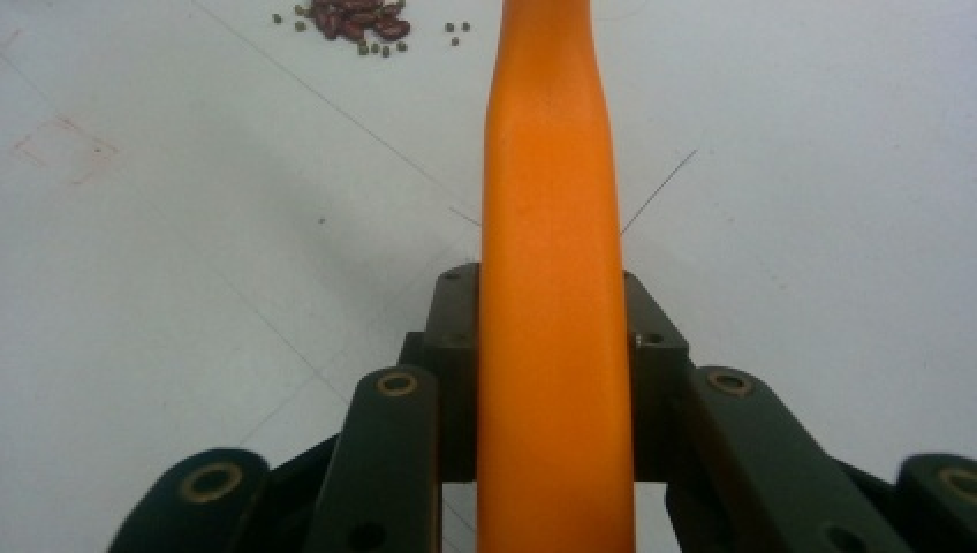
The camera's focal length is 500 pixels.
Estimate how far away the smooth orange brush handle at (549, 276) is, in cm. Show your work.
Physical size ≈ 2.2 cm
Edges: (482, 276), (620, 276)
Apparent size = 620 − 482 = 138 px
Distance = focal length × physical size / apparent size = 500 × 2.2 / 138 = 8.0 cm
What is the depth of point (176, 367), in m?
0.187
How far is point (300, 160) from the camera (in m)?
0.229
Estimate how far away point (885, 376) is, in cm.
18.7
